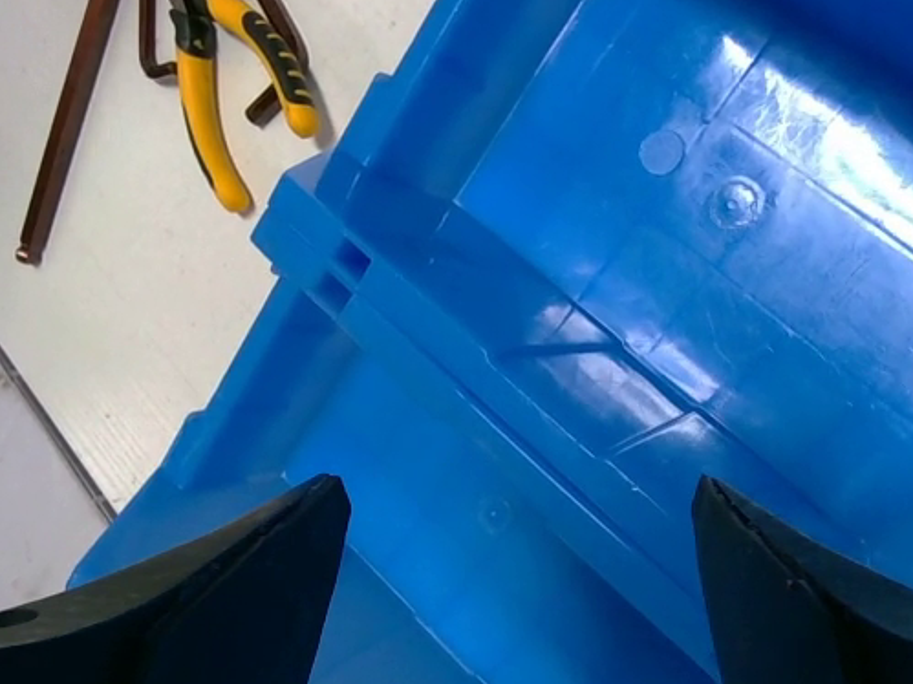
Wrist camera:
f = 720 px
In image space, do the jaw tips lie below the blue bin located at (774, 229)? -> Yes.
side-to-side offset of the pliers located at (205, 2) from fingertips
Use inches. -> 5.8 inches left, approximately.
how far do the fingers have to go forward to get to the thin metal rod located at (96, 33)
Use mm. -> 288 millimetres ahead.
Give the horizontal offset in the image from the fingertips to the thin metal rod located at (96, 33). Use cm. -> 22.2 centimetres left to line up with the thin metal rod located at (96, 33).
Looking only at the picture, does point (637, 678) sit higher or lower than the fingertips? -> Point (637, 678) is lower in the picture.
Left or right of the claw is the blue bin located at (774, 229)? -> Right for the blue bin located at (774, 229).
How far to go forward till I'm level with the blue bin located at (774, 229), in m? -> Still 0.125 metres.
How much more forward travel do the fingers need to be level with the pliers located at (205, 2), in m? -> That'd be 0.259 metres.
